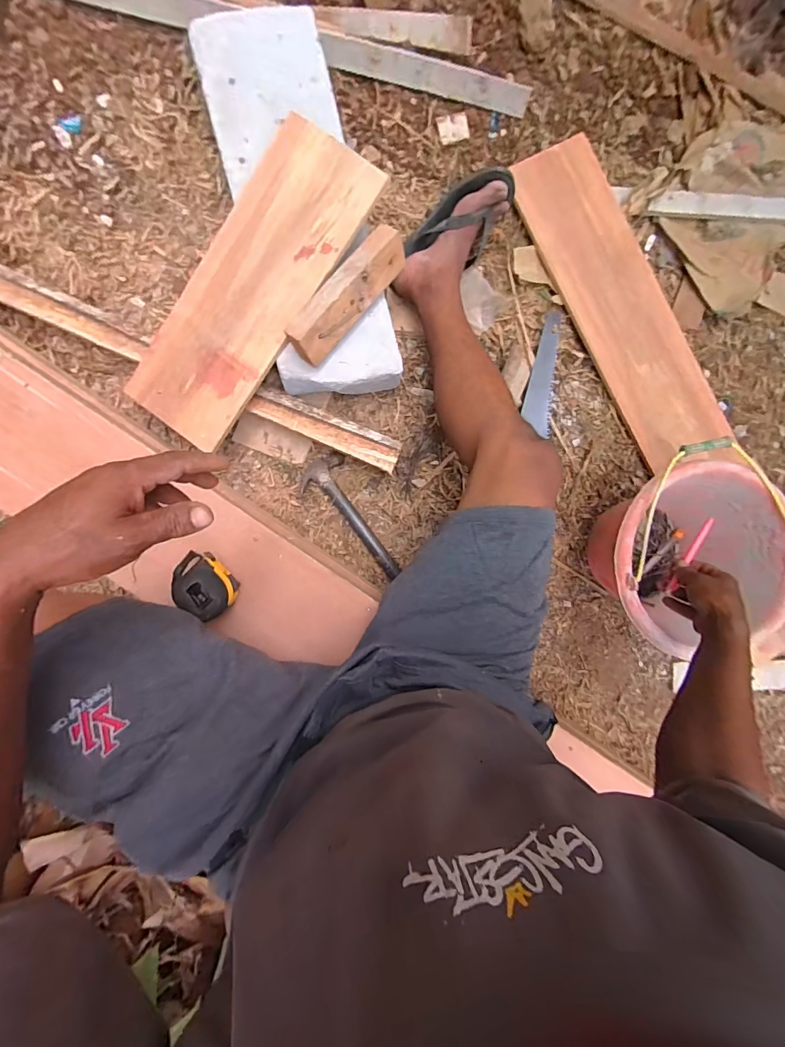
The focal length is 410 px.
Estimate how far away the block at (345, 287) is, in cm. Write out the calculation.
Endpoints: (399, 236), (297, 352)
Real size: about 23.8 cm
Size in pixels = sqrt((399 - 297)^2 + (352 - 236)^2) = 154 px
Distance = focal length * real size / size in pixels = 410 * 23.8 / 154 = 63.4 cm
